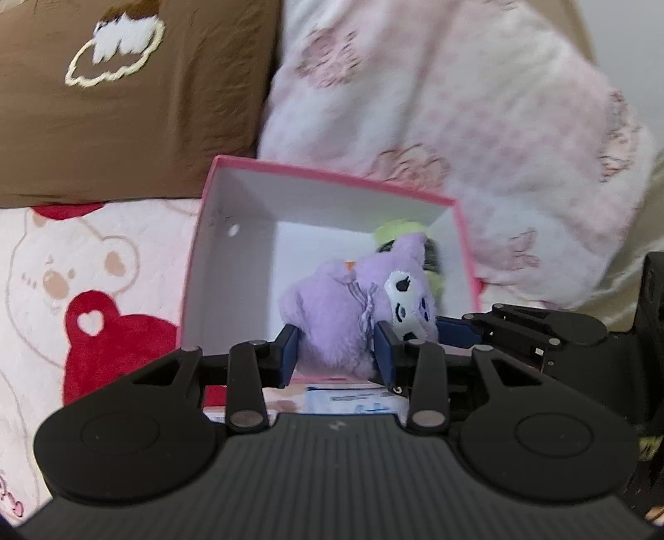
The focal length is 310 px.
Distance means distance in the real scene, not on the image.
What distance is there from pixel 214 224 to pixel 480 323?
0.956ft

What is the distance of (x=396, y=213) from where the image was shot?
1.225 feet

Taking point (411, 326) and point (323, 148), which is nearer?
point (411, 326)

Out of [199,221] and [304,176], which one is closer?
[199,221]

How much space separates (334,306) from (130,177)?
31.6 cm

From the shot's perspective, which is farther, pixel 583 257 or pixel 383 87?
pixel 583 257

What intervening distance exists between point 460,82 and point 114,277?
1.468 feet

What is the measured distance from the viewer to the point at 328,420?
0.199ft

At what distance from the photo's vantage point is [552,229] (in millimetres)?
377

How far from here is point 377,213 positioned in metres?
0.376

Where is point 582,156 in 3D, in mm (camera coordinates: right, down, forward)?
(335, -137, 307)

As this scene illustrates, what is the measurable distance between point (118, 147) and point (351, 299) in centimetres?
32.4

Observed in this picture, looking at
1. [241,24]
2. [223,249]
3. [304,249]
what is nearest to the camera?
[241,24]

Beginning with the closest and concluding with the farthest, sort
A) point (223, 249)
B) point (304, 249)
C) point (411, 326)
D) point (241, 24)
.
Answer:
point (411, 326)
point (241, 24)
point (223, 249)
point (304, 249)

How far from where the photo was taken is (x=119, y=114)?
25.9 cm

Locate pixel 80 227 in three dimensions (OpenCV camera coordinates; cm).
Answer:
(-32.6, -3.7, 29.7)

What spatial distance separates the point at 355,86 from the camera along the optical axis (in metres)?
0.288

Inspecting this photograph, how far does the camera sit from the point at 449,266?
356mm

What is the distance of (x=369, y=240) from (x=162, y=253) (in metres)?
0.264

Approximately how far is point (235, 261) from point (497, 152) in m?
0.344

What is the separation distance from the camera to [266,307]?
0.340 m

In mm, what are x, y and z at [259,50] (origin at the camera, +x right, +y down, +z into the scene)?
(-84, -229, 282)

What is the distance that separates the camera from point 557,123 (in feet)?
0.944
